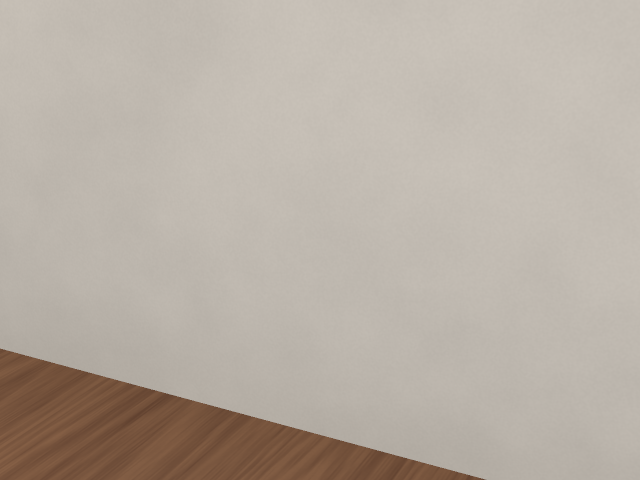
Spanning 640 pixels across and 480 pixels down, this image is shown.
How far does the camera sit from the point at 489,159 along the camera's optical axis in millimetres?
193

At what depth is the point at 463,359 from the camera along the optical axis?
21.5 cm

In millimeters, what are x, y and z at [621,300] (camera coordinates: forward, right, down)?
(192, 71, 14)

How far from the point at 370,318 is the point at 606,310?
0.062 m

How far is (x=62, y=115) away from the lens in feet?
0.796

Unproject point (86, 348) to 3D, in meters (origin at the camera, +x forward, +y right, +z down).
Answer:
(0.273, -0.078, 0.036)

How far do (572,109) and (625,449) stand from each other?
0.087m

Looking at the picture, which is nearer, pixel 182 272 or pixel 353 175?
pixel 353 175

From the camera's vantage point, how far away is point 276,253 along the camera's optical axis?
8.97 inches

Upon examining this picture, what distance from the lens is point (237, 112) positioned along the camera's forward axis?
0.713ft

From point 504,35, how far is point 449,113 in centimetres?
2.2

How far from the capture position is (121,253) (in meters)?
0.252

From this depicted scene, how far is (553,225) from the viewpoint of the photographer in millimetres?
192

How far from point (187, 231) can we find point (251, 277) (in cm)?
2.4

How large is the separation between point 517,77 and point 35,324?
0.184 m

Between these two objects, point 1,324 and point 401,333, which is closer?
point 401,333

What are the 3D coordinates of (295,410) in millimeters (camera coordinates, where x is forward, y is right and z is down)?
(245, -7, 51)

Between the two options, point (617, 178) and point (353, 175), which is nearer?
point (617, 178)

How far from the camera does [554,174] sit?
0.617 feet

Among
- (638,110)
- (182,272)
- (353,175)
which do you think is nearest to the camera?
(638,110)

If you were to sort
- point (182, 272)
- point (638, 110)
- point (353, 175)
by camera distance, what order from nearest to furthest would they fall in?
1. point (638, 110)
2. point (353, 175)
3. point (182, 272)

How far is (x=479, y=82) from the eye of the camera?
0.188m

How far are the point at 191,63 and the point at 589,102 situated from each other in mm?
103
